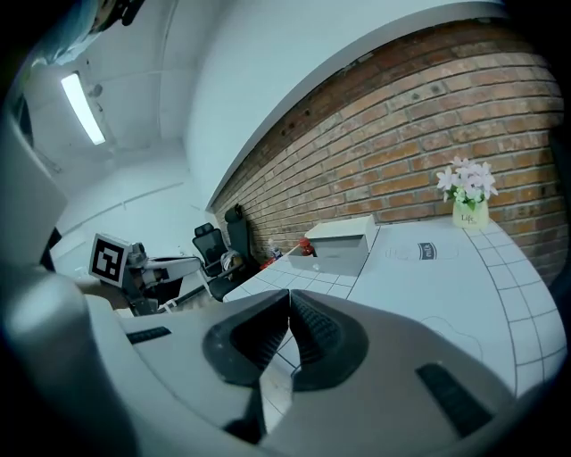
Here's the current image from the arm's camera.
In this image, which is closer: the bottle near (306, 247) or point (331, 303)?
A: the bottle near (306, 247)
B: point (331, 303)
B
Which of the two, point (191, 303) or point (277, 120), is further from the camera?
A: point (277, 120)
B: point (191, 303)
B
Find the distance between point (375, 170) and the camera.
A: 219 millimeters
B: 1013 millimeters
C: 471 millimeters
C
